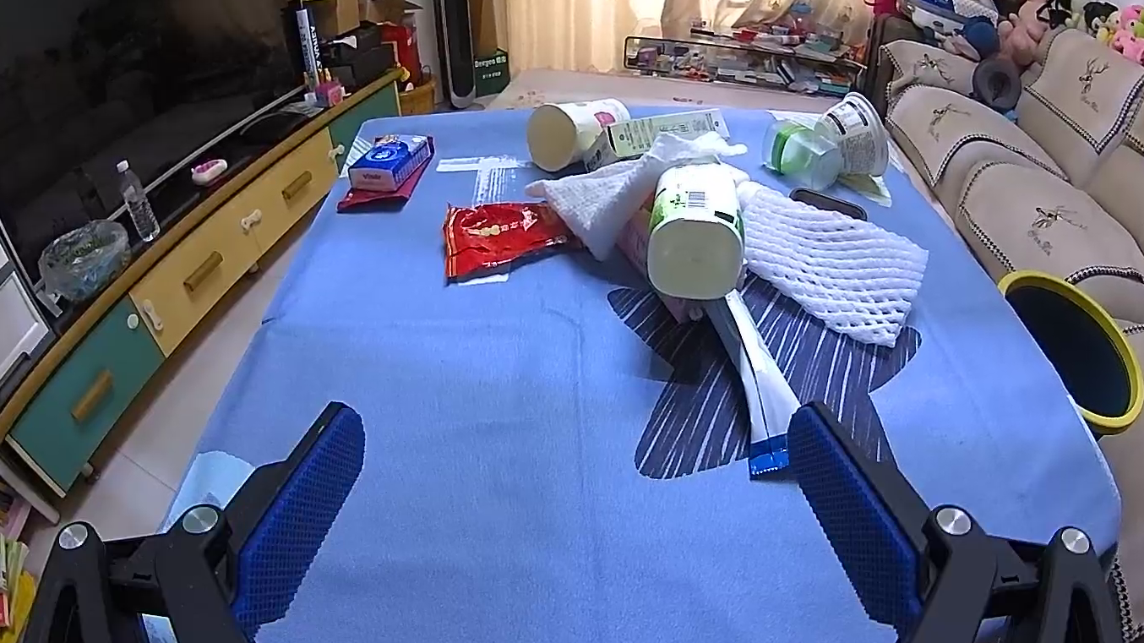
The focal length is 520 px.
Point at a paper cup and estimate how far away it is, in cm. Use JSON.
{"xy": [561, 132], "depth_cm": 46.5}
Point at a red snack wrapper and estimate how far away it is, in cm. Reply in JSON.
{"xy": [490, 235], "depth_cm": 40.3}
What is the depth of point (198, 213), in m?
1.20
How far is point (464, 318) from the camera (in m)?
0.34
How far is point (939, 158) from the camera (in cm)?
143.0
